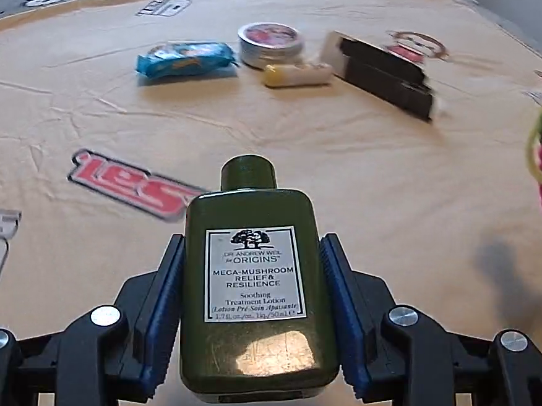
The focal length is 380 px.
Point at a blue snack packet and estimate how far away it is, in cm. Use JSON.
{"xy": [185, 60], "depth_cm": 35.0}
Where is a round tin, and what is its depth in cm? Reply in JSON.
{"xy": [271, 42], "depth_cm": 37.7}
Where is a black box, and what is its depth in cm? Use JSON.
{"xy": [386, 76], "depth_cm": 33.6}
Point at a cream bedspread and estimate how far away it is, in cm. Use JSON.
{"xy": [39, 97], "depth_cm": 33.2}
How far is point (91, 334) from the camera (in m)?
0.07
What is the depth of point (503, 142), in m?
0.31
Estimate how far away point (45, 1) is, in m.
0.55
